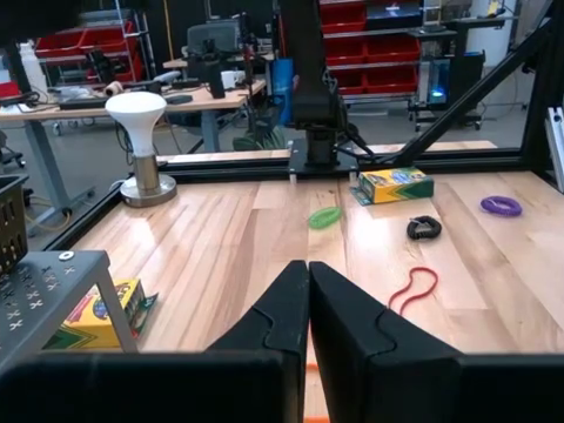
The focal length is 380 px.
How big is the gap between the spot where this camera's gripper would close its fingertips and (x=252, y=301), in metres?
0.309

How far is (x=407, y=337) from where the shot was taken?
6.3 centimetres

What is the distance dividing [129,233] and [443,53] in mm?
4016

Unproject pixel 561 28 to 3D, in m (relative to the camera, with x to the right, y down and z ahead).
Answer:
(0.404, -0.265, 0.556)

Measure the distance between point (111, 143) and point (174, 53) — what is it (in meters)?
1.333

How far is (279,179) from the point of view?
71.3 centimetres

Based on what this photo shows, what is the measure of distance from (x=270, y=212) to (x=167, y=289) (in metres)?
0.216

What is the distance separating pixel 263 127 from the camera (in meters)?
2.127

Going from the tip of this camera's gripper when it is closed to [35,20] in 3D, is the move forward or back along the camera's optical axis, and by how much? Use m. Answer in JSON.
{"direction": "forward", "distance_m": 0.082}

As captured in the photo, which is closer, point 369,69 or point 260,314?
point 260,314

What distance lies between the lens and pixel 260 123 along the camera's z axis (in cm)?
210.4

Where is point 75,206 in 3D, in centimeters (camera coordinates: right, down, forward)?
(-149.4, -3.8, 270.9)

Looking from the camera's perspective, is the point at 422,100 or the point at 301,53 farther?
the point at 422,100

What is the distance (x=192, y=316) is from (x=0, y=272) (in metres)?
0.197

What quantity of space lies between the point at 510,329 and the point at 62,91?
8.957ft

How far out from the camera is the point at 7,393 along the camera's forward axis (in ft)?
0.114

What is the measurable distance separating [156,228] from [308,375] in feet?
1.153

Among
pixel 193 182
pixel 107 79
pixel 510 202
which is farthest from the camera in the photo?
pixel 107 79

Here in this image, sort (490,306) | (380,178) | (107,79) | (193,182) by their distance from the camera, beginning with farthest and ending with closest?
(107,79) > (193,182) > (380,178) > (490,306)

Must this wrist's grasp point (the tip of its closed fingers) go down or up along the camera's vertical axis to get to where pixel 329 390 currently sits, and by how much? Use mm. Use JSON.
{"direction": "down", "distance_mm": 20}

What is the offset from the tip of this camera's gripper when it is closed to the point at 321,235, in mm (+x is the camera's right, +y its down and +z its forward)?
(45, 13, 408)

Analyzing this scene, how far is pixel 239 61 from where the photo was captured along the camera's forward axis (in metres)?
2.258

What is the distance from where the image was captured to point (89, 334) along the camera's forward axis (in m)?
0.352

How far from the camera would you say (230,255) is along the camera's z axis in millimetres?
492

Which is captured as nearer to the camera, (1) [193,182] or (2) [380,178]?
(2) [380,178]

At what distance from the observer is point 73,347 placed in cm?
35.8

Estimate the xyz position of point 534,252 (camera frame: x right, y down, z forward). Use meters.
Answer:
(0.296, 0.048, 0.449)
